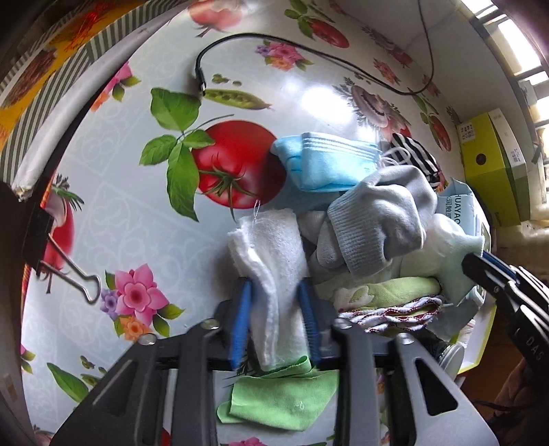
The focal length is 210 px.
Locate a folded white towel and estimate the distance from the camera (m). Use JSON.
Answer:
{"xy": [271, 254], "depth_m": 0.115}

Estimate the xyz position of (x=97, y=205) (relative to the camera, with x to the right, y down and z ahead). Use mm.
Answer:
(-119, -17, 106)

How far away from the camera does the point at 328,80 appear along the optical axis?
0.563 ft

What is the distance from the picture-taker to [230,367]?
0.205 ft

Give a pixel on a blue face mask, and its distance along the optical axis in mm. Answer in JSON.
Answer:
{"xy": [326, 161], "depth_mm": 115}

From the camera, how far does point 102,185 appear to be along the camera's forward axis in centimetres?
10.7

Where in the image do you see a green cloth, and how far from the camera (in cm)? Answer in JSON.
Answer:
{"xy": [285, 398], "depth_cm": 12.3}

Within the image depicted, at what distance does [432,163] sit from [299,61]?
171 millimetres

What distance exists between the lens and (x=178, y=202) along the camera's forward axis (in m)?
0.124

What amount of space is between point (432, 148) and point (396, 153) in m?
0.126

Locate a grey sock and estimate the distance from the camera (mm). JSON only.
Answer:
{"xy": [374, 223], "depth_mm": 104}

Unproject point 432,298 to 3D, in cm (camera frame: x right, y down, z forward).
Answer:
(12.5, 5.3, 12.3)

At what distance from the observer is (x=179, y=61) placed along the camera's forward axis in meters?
0.123

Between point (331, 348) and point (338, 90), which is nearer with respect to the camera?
point (331, 348)

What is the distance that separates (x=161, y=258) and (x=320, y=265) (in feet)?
0.321

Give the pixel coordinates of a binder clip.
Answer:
[37, 240]

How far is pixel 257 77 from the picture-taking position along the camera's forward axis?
5.80 inches

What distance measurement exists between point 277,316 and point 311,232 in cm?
5.4

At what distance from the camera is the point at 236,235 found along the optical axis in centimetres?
11.4

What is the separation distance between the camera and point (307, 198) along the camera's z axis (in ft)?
0.495

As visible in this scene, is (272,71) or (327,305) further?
(272,71)

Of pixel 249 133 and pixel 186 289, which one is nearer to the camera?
pixel 186 289
